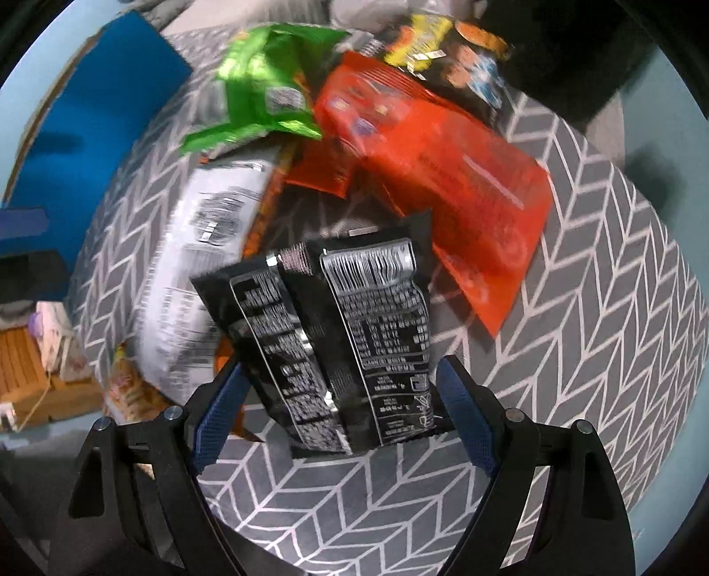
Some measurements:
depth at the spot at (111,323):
0.169 meters
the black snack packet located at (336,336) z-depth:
0.091 meters
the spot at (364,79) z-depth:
0.118 meters
